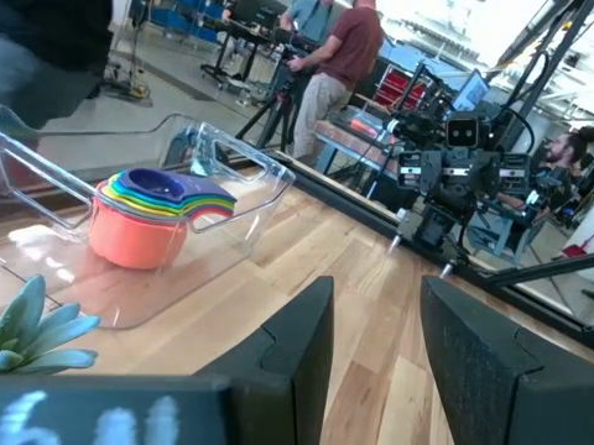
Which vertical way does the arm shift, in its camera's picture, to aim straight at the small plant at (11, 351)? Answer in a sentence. In the gripper's camera frame, the direction toward the small plant at (11, 351) is down.
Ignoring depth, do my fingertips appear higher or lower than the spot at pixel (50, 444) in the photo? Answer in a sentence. The fingertips are higher in the photo.
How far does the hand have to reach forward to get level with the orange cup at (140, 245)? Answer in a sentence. Counting only the direction the gripper points, the orange cup at (140, 245) is ahead of the jaw tips by 22.0 centimetres.
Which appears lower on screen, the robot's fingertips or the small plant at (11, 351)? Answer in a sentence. In the camera image, the small plant at (11, 351) appears lower than the robot's fingertips.
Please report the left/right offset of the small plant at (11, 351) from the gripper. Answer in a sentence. The arm's lateral step to align the jaws with the small plant at (11, 351) is 13.1 centimetres to the left.
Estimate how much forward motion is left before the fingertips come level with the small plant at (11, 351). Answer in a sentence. The remaining forward travel before the fingers are even with the small plant at (11, 351) is 2.2 centimetres.
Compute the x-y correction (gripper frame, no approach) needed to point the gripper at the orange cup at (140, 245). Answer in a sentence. The sideways and vertical offset from the gripper's axis to the orange cup at (140, 245) is 18.7 centimetres to the left and 7.7 centimetres down.
